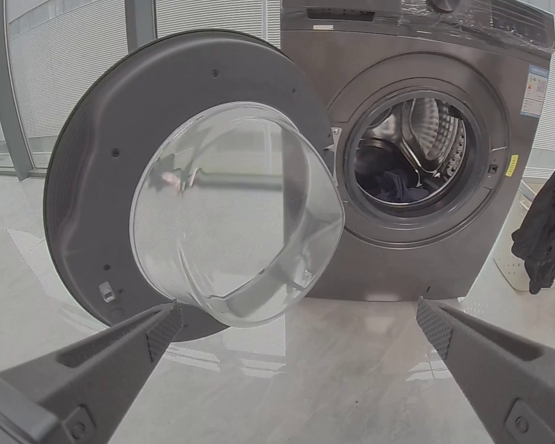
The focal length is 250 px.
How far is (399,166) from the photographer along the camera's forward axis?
2.441 feet

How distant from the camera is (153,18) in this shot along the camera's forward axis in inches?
36.66

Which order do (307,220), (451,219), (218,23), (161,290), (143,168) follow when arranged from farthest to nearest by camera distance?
(218,23)
(451,219)
(307,220)
(161,290)
(143,168)

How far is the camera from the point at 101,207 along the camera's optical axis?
214mm

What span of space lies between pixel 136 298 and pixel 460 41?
0.650m

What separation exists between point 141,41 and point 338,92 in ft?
3.632

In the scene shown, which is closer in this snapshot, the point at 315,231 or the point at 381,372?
the point at 315,231

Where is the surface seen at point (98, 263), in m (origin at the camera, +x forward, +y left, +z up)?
(0.234, 0.184, -0.048)

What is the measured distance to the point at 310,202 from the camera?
1.201 ft

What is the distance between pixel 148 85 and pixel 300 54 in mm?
310

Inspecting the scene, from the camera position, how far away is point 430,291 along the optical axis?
68.6 cm

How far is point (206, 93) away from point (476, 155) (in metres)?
0.546

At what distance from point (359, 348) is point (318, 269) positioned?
39.9 cm

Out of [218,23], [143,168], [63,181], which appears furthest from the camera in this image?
[218,23]

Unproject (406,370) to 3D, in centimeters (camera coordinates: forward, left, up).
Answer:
(56.3, -31.7, -39.4)

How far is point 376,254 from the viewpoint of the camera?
2.055ft

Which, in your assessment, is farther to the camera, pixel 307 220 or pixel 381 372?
pixel 381 372

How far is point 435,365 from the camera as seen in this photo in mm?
557

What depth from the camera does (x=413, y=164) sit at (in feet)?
2.440

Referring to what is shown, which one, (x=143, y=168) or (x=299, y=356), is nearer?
(x=143, y=168)

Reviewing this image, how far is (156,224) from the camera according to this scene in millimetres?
247

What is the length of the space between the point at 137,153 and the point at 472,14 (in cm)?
57.1

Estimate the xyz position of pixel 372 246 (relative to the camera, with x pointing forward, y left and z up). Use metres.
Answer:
(0.611, -0.237, -0.065)
